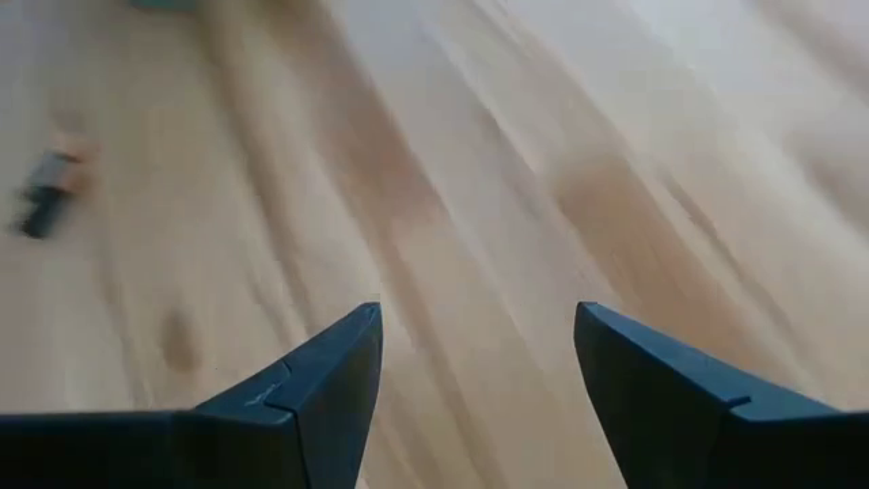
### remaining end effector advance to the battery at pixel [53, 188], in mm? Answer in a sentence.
Projected onto the approach axis, the distance from the fingertips to the battery at pixel [53, 188] comes to 154 mm.

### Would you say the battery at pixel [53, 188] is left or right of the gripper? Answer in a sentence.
Aligning the TCP with the battery at pixel [53, 188] requires a shift to the left.

